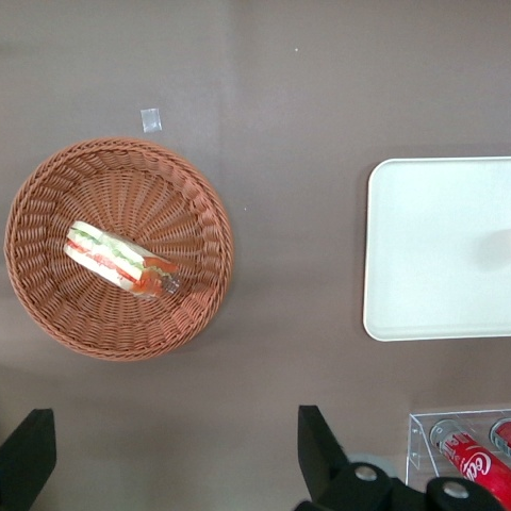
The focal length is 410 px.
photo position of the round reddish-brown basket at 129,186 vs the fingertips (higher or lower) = higher
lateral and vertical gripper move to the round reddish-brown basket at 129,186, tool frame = left: 8.8 cm, up: 8.6 cm
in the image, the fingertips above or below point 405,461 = above
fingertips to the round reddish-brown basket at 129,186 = 44.0 cm
